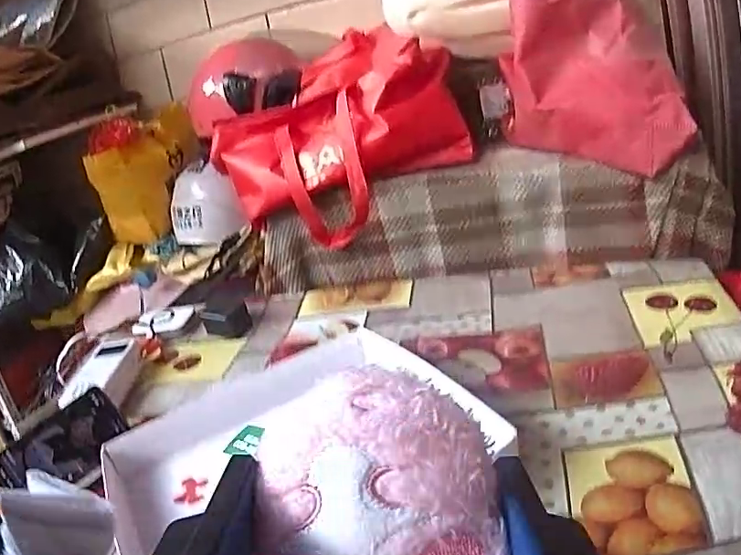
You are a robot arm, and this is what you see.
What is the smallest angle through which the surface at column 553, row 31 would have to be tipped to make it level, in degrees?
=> 87
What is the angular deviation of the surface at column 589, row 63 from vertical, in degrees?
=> 28
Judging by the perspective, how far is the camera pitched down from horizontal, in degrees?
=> 23
